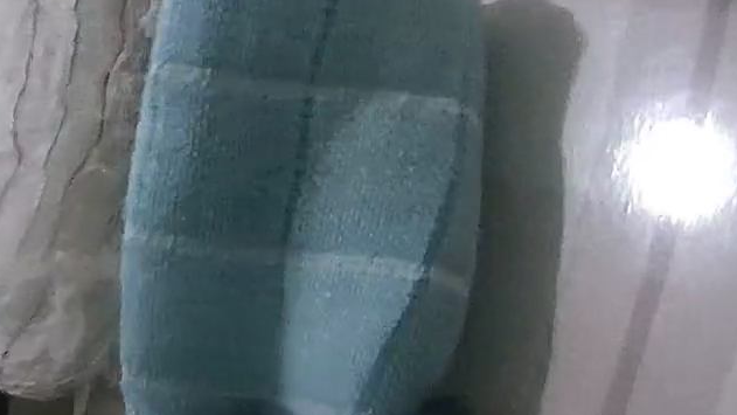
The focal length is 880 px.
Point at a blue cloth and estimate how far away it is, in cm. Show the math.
Pixel: (301, 219)
Opposite edges: (125, 216), (472, 270)
Size in pixels = √((472 - 125)² + (270 - 216)²) = 351 px
True size ≈ 5.9 cm
Depth = focal length · true size / size in pixels = 880 · 5.9 / 351 = 14.8 cm
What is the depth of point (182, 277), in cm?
14.6
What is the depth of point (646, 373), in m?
0.149
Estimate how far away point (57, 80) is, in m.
0.239
